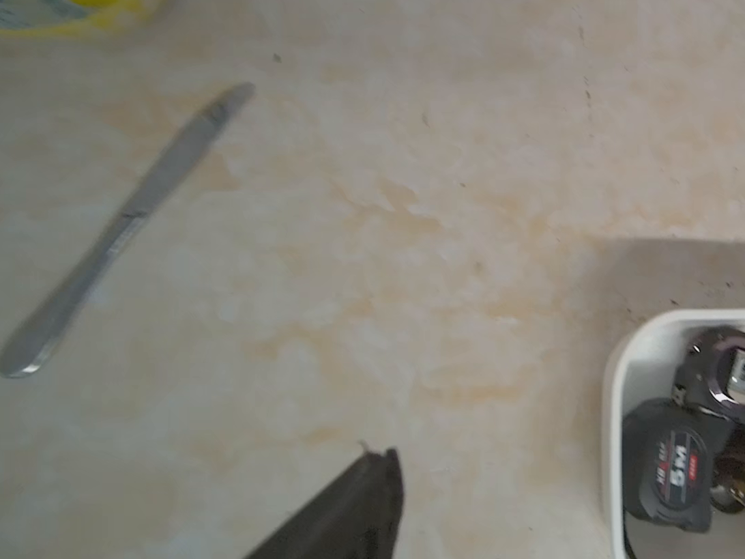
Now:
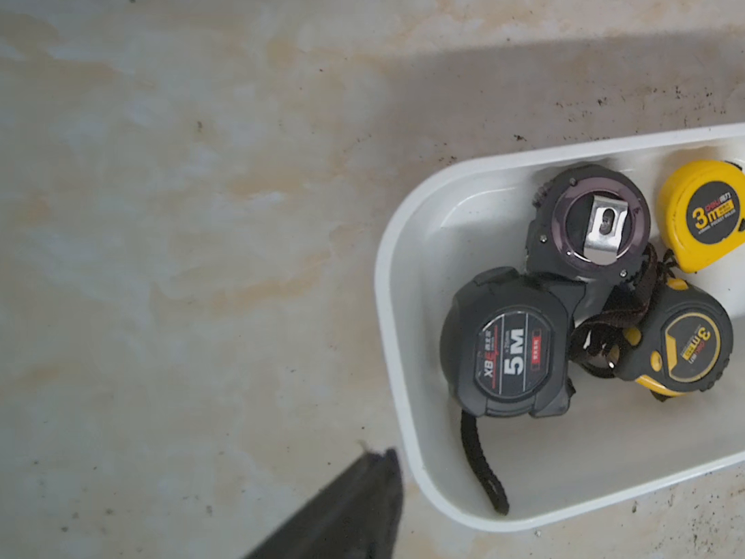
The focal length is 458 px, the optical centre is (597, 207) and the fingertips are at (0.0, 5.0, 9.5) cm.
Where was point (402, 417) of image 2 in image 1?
[614, 502]
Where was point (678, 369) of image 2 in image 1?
out of view
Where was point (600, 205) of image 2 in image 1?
[742, 358]
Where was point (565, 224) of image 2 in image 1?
[716, 369]
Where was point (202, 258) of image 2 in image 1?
[454, 359]
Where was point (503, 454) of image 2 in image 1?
out of view
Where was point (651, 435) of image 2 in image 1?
out of view
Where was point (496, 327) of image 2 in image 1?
[668, 441]
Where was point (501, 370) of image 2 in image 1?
[669, 480]
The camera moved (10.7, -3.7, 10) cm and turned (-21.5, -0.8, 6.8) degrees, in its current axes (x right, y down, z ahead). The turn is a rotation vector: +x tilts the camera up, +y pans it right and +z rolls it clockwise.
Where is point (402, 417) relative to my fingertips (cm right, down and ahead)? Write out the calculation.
Match in image 1: (614, 502)
Lens distortion: small
Without the rotation = (614, 502) rotated by (21.5, 0.8, -6.8) degrees = (638, 295)
Shift in x = 638 - 402 = 236 px
Pixels from centre = 638 - 597 = 41 px
Depth = (focal length · move right - pixels from centre · move ahead) / shift = (458 · 10.7 - 41 · 10) / 236 = (4900.6 - 410) / 236 = 4490.6 / 236 = 19.0 cm
Right of the camera ≈ -8.1 cm
Down from the camera ≈ 8.1 cm
From the fingertips = (right, down, depth) - fingertips = (-8.1, 8.1, 19.0) - (0.0, 5.0, 9.5) = (-8.1, 3.1, 9.5) cm
Between the fingers? no
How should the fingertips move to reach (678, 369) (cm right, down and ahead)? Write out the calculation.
Match in image 1: out of view, so can't triangulate
Estimated depth ≈ 25.2 cm
Right of the camera ≈ 4.4 cm
Down from the camera ≈ 8.3 cm
From the fingertips = (right, down, depth) - fingertips = (4.4, 8.3, 25.2) - (0.0, 5.0, 9.5) = (4.4, 3.3, 15.7) cm
Between the fingers? no
